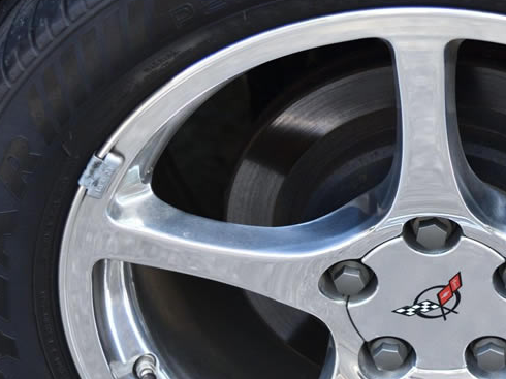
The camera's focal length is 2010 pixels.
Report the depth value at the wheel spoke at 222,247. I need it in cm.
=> 126 centimetres
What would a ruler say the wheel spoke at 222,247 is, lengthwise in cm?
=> 17 centimetres
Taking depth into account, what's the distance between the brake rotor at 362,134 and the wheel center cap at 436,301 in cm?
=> 13 centimetres
